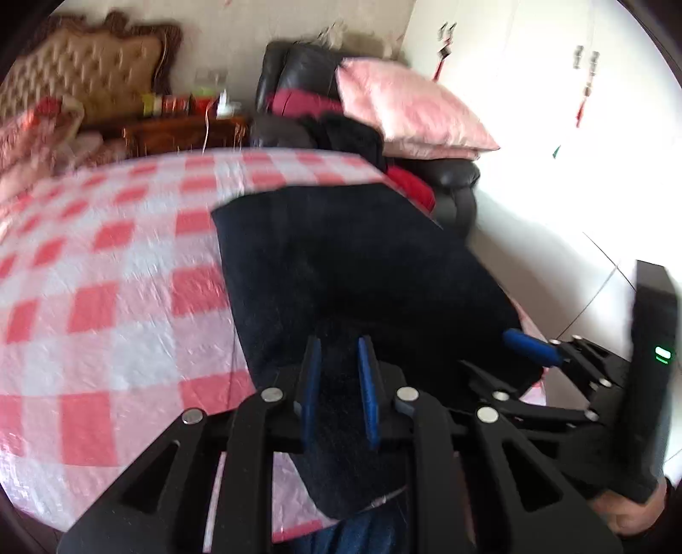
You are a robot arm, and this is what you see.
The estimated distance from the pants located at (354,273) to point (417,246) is 0.07 m.
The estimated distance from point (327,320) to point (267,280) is 0.05 m.
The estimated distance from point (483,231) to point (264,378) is 1.13 m.
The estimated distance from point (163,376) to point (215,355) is 0.04 m.
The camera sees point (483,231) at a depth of 1.01 m.
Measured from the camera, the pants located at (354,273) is 0.18 m away.
